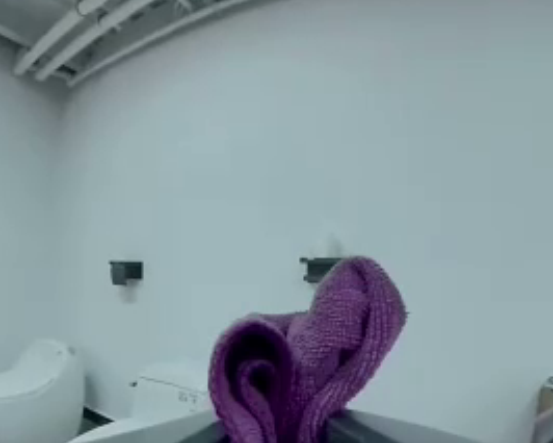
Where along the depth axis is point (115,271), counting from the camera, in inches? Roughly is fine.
~62in
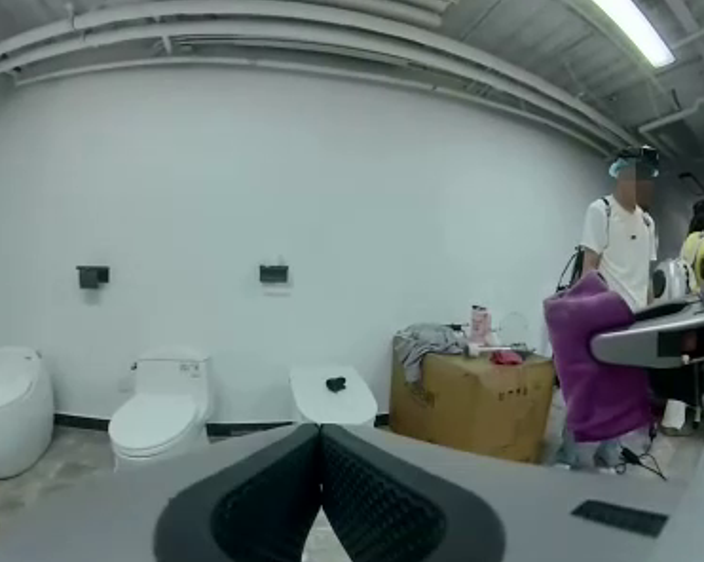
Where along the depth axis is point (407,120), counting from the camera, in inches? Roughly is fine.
~75in
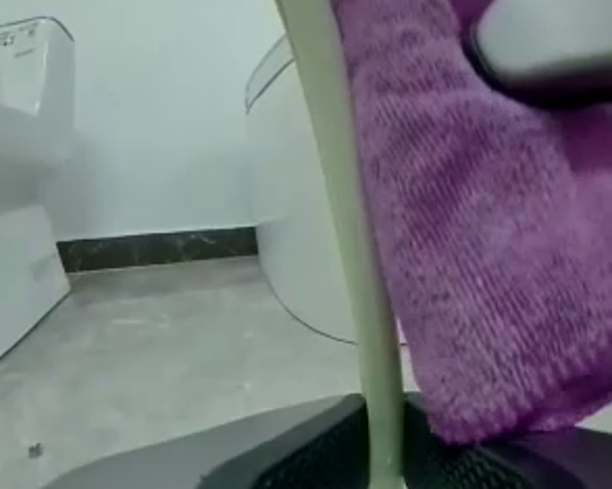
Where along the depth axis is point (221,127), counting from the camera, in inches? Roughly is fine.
~37in
